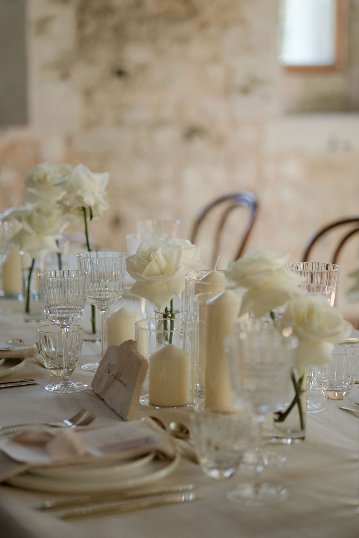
Which is closer to where the photo was taken from, the surface at (358, 363) or the surface at (339, 459)? the surface at (339, 459)
which is nearer, the dinner plate @ (99, 483) or the surface at (174, 379) the dinner plate @ (99, 483)
how about the surface at (86, 432), is it farther than 3 feet from the camera
Yes or no? yes
Please tell me the depth of the crystal glass @ (260, 389) as seen from the camera. 3.7 feet
Any idea how far the surface at (358, 363) is from the surface at (86, 432)? 1.4 feet
If you stretched a string from the dinner plate @ (99, 483) straight to the crystal glass @ (260, 389), how long would it be? 0.7 feet
